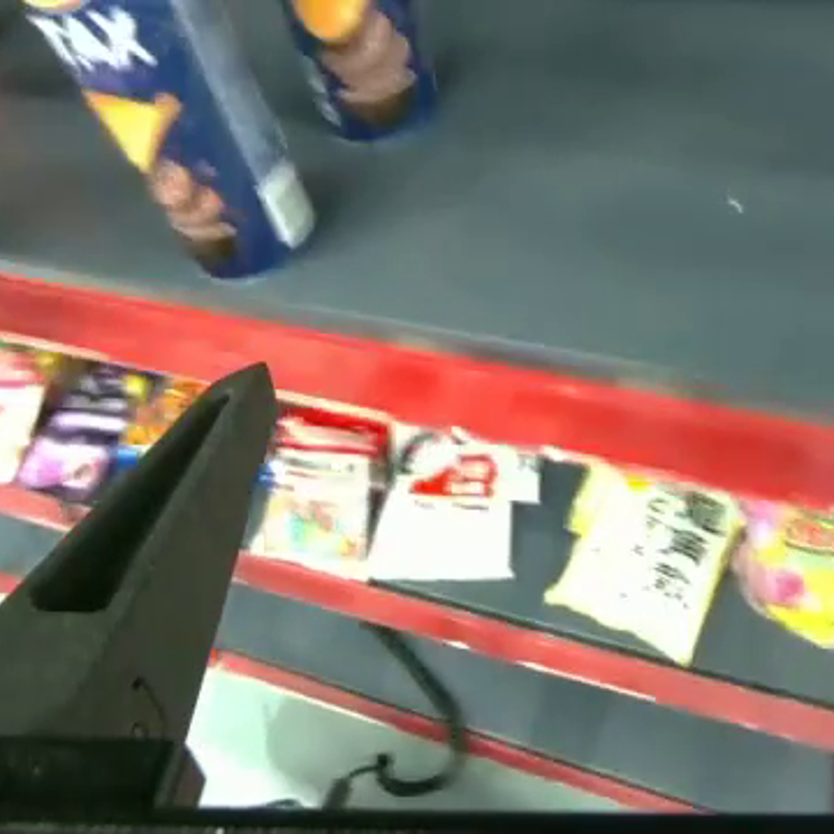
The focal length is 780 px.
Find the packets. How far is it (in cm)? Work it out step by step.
Pixel: (647, 545)
Edges: (568, 526), (717, 584)
Size in pixels = √((717 - 568)² + (584 - 526)²) = 160 px
Real size ≈ 14.1 cm
Distance from the camera = focal length · real size / size in pixels = 780 · 14.1 / 160 = 68.7 cm
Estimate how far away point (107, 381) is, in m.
0.90
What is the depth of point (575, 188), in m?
0.39
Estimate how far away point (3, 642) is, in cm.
7.3
